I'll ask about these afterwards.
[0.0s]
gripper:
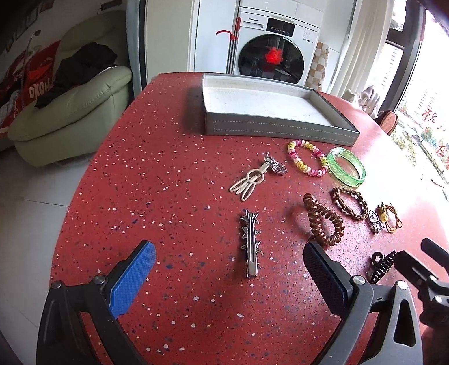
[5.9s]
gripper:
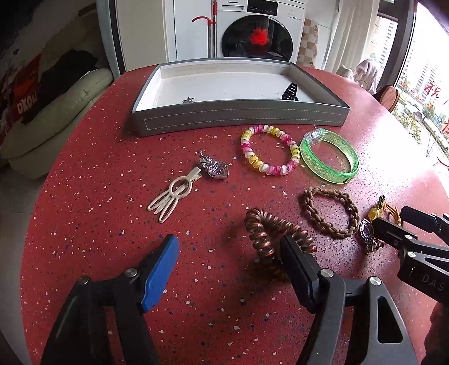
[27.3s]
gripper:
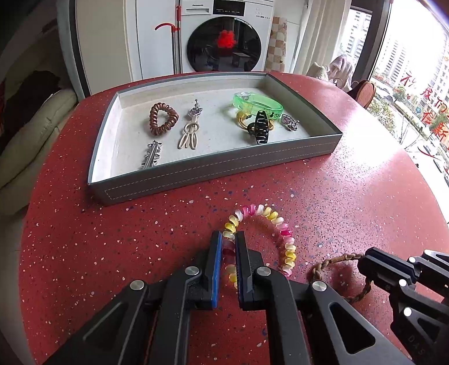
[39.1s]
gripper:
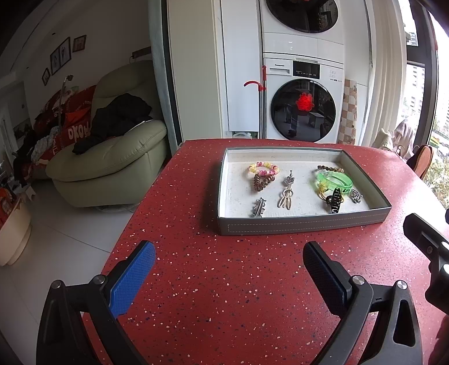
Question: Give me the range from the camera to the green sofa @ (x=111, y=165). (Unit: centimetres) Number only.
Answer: 82.1

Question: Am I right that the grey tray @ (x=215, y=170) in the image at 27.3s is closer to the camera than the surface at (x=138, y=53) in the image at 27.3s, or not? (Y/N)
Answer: Y

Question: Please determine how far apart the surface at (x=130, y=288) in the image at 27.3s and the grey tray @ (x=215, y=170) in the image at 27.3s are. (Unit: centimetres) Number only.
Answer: 12.3

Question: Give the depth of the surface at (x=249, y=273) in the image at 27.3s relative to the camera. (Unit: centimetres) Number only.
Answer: 7.6

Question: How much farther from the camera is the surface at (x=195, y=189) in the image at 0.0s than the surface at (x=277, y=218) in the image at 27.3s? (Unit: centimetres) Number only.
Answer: 4.1

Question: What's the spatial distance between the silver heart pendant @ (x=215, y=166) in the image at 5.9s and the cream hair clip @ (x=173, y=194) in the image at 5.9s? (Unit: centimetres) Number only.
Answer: 4.5

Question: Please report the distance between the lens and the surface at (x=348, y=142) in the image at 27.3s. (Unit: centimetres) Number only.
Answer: 24.5

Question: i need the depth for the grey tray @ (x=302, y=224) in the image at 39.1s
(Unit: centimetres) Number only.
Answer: 21.9

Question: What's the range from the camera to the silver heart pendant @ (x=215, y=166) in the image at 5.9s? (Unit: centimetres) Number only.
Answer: 16.0

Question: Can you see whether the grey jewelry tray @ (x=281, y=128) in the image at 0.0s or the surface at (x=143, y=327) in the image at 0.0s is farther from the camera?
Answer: grey jewelry tray @ (x=281, y=128) in the image at 0.0s

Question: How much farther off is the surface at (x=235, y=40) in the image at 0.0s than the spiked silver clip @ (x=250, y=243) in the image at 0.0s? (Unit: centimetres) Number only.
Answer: 66.2

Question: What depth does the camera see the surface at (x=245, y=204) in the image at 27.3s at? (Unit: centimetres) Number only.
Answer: 16.1

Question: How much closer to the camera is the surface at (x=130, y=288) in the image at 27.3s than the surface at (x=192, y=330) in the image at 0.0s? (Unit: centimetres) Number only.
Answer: 3.7

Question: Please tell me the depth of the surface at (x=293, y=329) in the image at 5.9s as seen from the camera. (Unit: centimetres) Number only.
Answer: 8.4

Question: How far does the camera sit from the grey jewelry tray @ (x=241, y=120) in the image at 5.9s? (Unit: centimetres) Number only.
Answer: 20.1

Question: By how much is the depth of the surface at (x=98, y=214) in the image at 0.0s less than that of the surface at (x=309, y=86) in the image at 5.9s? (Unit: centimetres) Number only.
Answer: 12.8

